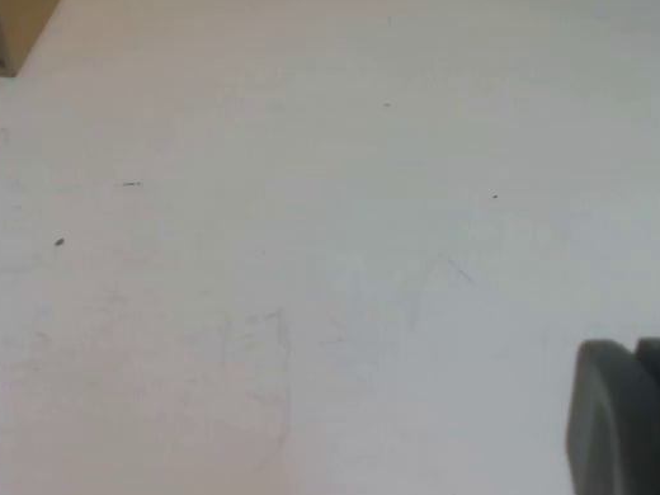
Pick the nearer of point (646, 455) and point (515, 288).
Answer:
point (646, 455)
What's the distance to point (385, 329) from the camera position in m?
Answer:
0.293
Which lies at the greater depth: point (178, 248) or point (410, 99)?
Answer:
point (410, 99)
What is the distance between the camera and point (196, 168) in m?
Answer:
0.369
